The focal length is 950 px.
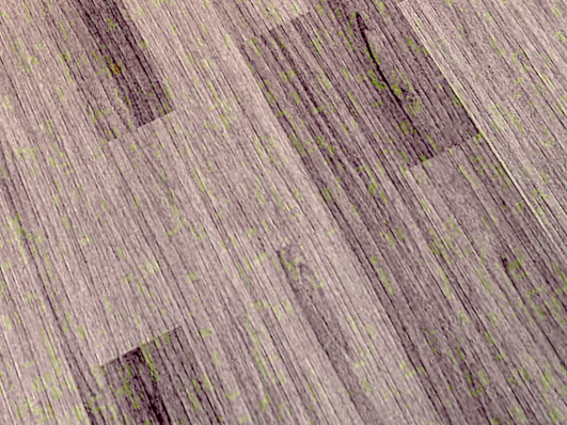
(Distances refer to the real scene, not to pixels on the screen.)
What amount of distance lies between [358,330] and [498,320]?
18 cm

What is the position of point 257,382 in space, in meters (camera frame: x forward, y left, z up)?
(1.24, 0.03, -0.22)

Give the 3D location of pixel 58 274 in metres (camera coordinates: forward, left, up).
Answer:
(1.30, 0.31, -0.08)

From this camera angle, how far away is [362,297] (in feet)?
4.15

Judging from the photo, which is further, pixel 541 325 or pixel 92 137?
pixel 92 137

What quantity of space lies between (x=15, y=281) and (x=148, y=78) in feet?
1.14

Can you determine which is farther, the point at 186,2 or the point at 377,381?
the point at 186,2

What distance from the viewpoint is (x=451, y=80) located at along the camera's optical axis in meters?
1.35

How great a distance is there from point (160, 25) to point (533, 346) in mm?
696

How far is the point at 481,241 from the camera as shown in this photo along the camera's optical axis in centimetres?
128

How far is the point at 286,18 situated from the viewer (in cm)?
140

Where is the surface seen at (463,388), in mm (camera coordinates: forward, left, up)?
(1223, -224, -216)

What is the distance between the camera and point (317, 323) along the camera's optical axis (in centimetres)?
126

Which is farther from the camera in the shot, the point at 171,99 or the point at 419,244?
the point at 171,99

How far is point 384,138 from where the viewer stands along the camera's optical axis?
1331mm

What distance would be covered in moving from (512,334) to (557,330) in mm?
57

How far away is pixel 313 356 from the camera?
125cm

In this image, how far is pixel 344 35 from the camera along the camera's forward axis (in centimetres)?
138

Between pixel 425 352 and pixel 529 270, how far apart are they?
0.17 m

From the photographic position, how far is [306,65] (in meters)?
1.37

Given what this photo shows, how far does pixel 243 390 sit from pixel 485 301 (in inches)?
13.0
